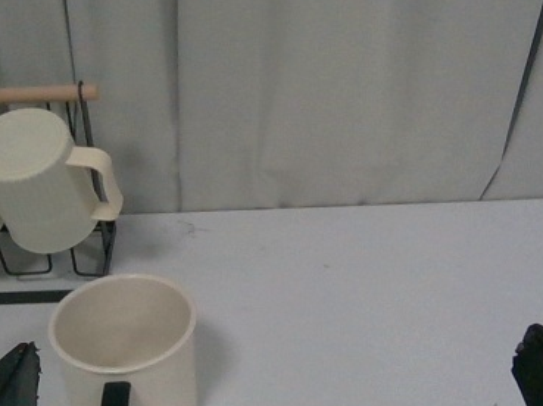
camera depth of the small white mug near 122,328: 0.439 m
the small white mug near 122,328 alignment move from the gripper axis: 0.072 m left, then 0.224 m down
